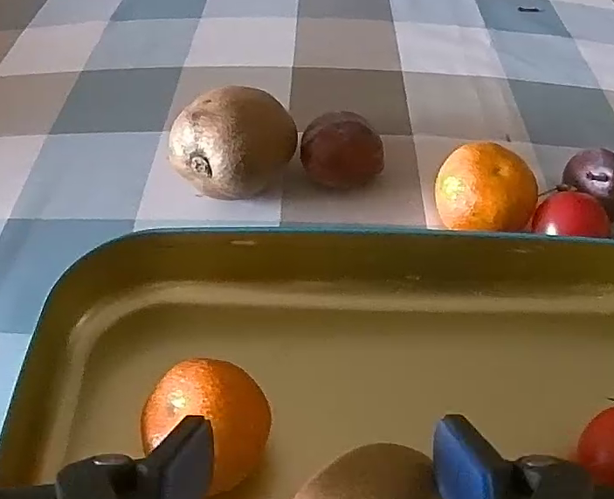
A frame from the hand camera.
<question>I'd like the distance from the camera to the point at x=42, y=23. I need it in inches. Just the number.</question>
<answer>16.5</answer>
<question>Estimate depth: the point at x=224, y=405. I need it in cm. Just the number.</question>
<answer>18.3</answer>
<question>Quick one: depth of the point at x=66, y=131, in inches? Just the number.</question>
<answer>12.9</answer>
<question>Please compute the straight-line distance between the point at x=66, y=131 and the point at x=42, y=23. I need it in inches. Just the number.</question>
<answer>5.8</answer>
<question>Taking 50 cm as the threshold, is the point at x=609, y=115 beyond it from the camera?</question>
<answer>no</answer>
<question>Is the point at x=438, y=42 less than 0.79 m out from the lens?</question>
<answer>yes</answer>
